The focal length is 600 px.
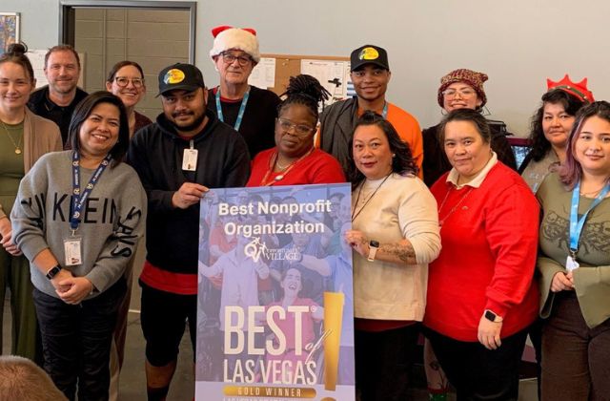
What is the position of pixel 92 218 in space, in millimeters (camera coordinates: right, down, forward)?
(-827, 69, 2354)

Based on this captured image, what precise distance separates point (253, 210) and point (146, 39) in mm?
5408

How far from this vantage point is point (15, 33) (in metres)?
5.29

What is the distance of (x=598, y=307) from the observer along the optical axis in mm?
2064

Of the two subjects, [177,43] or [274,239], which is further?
[177,43]

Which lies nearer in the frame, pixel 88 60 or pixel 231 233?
pixel 231 233

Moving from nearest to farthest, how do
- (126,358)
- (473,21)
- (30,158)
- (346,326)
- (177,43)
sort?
(346,326), (30,158), (126,358), (473,21), (177,43)

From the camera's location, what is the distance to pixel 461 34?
462 cm

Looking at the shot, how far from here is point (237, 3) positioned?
4.96 meters

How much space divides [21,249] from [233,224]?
845mm

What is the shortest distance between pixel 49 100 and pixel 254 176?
54.8 inches

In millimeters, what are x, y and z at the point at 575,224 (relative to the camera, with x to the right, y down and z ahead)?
(960, 86, 2143)

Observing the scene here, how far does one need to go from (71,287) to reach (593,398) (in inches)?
77.0

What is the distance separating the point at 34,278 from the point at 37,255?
0.48 feet

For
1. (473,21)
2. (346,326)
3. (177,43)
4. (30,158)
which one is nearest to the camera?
(346,326)

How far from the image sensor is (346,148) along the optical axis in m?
2.82

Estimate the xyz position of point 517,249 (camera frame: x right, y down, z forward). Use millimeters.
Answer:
(753, 174, 2143)

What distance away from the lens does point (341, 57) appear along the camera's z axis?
15.7ft

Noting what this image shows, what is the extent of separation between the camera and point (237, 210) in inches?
90.9

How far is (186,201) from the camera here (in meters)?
2.39

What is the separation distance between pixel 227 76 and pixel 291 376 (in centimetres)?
152

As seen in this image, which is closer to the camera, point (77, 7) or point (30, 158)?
point (30, 158)

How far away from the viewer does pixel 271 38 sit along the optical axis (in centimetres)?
491
